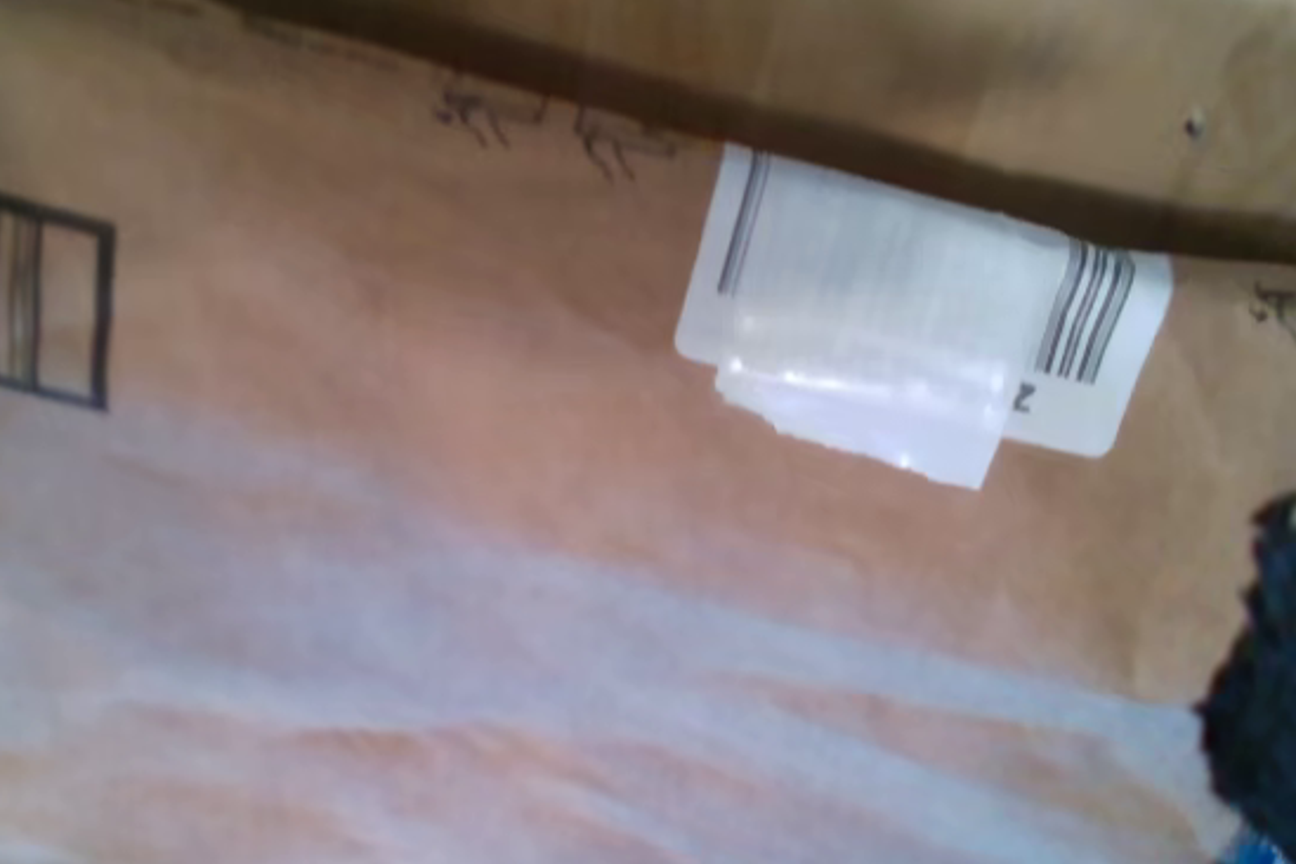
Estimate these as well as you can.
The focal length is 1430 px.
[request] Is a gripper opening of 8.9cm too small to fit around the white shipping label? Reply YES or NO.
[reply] NO.
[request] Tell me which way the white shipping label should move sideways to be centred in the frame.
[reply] left
